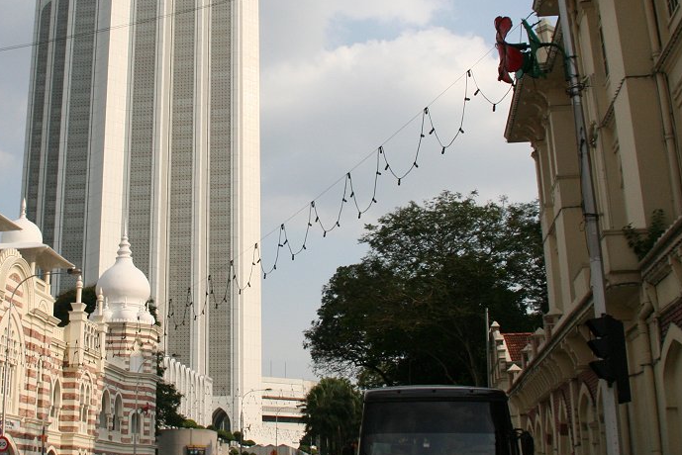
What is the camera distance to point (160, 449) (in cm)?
7315

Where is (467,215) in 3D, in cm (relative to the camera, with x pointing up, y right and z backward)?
(59, 579, -4141)

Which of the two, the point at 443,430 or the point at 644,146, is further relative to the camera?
the point at 644,146

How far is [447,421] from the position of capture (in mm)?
13462

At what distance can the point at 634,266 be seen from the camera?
1722 centimetres

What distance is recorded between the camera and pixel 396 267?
41580 mm

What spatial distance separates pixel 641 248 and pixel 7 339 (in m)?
28.7

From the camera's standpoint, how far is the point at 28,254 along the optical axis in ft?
150

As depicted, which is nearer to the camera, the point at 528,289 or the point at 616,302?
the point at 616,302

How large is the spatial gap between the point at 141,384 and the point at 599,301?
49106 millimetres

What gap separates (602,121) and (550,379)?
34.2ft

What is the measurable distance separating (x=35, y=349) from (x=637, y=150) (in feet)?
103

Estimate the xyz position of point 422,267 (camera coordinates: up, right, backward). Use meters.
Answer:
(-1.83, 3.68, -41.12)

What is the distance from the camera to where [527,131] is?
98.1ft

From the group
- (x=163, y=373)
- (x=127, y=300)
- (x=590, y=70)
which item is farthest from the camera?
(x=163, y=373)

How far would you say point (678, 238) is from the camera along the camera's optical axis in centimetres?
1443

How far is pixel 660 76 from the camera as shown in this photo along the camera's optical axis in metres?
17.8

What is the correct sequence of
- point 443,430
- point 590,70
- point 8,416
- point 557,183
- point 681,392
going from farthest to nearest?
1. point 8,416
2. point 557,183
3. point 590,70
4. point 681,392
5. point 443,430

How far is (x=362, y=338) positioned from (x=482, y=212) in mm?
9105

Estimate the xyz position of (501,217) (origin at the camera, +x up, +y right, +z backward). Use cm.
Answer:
(50, 741, -4204)

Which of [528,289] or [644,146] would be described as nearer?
[644,146]

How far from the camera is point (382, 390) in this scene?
13.9 m

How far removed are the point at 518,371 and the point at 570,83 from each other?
25435mm
